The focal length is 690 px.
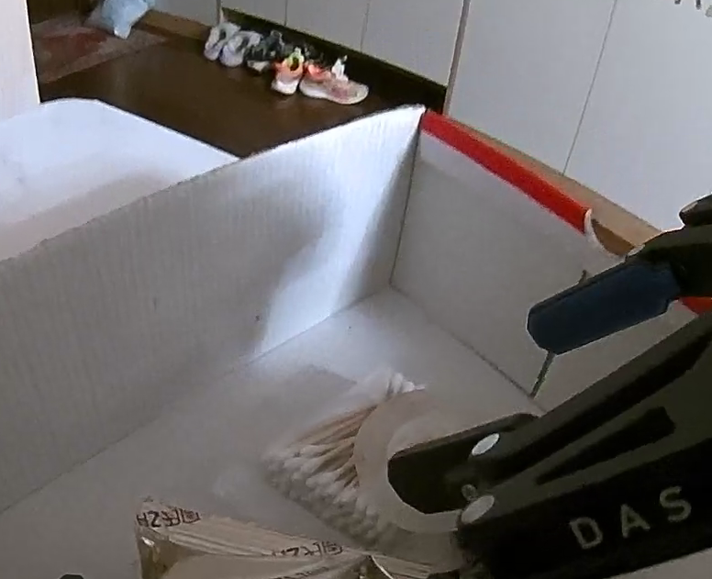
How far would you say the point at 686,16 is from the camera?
140.7 centimetres

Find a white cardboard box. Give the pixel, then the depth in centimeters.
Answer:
(99, 363), 23.4 centimeters

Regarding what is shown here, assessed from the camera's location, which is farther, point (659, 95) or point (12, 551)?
point (659, 95)

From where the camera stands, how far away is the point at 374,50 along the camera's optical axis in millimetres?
2017

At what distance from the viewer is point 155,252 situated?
0.23m

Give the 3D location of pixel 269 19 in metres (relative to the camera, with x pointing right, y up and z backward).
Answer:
(-0.262, 0.924, -2.207)

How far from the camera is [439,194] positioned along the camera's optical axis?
0.31 metres

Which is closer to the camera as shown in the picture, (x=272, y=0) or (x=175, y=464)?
(x=175, y=464)

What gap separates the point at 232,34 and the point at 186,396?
7.221ft

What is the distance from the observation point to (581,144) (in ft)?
5.76

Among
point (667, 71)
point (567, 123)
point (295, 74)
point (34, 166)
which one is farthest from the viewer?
point (295, 74)

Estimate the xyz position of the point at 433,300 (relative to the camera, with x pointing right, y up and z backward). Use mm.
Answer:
(38, -5, -336)

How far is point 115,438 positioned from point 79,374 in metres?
0.04

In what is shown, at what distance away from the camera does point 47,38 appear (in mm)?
2401

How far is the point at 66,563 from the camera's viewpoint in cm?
21.3

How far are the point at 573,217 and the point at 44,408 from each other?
209mm

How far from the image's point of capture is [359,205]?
0.31 m

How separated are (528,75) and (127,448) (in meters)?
1.72

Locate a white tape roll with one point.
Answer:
[379,446]
